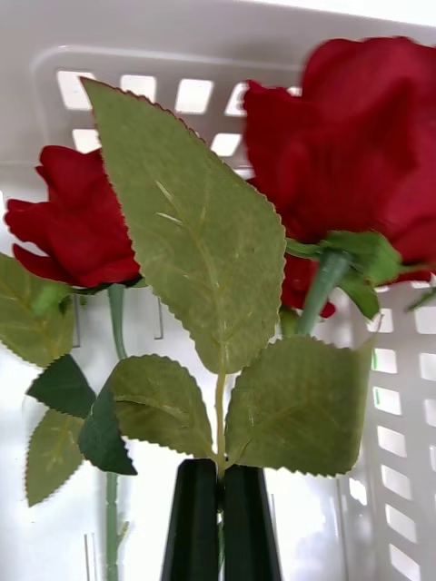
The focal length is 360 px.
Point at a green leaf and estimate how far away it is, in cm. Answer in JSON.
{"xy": [197, 234], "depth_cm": 9.7}
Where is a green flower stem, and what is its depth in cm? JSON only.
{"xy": [115, 293], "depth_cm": 19.6}
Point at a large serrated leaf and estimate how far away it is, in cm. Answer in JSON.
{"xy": [18, 328], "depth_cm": 18.1}
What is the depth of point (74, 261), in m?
0.152
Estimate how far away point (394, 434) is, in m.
0.215
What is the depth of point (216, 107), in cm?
16.9
